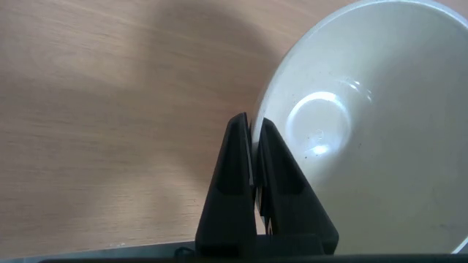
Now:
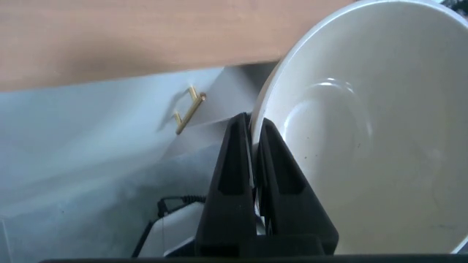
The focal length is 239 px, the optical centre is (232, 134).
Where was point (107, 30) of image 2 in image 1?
[194, 197]
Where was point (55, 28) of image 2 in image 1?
[130, 194]
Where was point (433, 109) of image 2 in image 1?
out of view
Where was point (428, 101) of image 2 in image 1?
out of view
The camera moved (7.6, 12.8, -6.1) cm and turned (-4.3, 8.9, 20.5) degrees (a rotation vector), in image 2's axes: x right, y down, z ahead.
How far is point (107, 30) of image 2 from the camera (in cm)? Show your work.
Match in image 1: (194, 197)
Lens distortion: small
Without the rotation = (194, 197) rotated by (4.3, -8.9, -20.5) degrees = (179, 196)
Parallax in y = 196 - 30 = 166 px
Pixels from centre = 196 - 134 = 62 px
Depth = (focal length * move down - pixels from centre * move ahead) / parallax = (239 * 12.8 - 62 * (-6.1)) / 166 = (3059.2 - (-378.2)) / 166 = 3437.4 / 166 = 20.7 cm
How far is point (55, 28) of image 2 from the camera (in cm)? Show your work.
Match in image 1: (130, 194)
Lens distortion: small
Without the rotation = (130, 194) rotated by (4.3, -8.9, -20.5) degrees = (113, 219)
Parallax in y = 219 - 28 = 191 px
Pixels from centre = 219 - 134 = 85 px
Depth = (focal length * move down - pixels from centre * move ahead) / parallax = (239 * 12.8 - 85 * (-6.1)) / 191 = (3059.2 - (-518.5)) / 191 = 3577.7 / 191 = 18.7 cm
